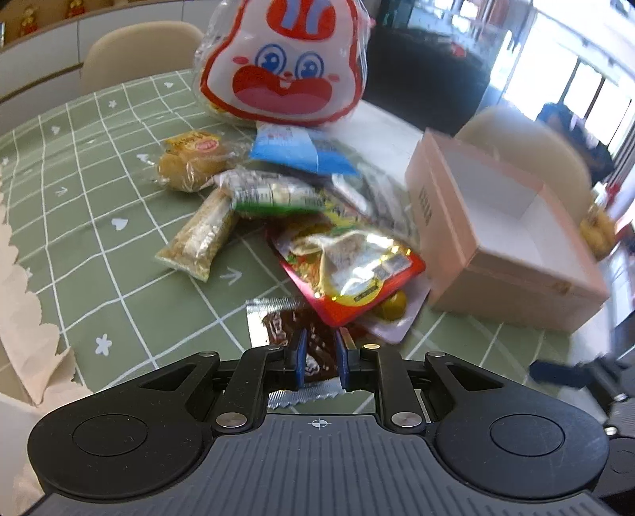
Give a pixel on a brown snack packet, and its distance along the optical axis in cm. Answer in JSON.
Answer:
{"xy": [314, 353], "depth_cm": 17.4}

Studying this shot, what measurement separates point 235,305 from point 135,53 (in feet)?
2.713

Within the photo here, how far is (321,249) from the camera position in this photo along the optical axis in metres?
0.190

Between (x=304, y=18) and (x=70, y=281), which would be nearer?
(x=70, y=281)

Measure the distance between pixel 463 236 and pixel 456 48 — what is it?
6.934ft

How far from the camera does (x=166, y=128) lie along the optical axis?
31.4cm

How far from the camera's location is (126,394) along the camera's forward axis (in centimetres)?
6.1

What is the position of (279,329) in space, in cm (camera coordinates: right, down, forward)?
(-2.4, 4.2, 18.1)

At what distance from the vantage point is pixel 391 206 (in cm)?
29.3

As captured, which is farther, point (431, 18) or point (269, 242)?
point (431, 18)

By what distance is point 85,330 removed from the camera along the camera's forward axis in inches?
5.67

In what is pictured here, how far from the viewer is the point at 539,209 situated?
320 mm

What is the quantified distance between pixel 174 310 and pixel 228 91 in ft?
0.846

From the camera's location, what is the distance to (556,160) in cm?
51.3

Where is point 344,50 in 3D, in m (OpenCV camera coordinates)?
(0.032, -0.262, 0.299)

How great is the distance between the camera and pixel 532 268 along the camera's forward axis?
174 mm

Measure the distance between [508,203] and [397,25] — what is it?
213.1cm

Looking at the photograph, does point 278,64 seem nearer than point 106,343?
No
